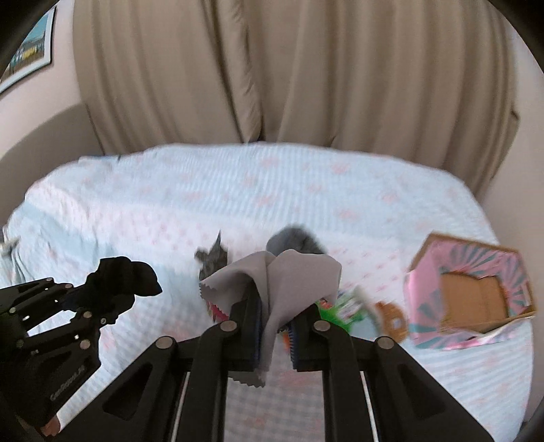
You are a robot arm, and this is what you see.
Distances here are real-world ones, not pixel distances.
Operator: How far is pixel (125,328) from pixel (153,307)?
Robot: 7.5cm.
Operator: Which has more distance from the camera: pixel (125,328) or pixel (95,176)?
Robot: Pixel (95,176).
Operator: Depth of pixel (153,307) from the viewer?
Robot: 32.3cm.
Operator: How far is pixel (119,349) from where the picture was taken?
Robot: 25.2cm.
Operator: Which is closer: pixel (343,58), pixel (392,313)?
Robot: Pixel (392,313).
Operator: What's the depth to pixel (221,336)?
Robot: 7.0cm.
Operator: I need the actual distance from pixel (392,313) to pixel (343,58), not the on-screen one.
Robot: 75.2cm.
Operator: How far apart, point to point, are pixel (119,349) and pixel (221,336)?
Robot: 35.5cm.
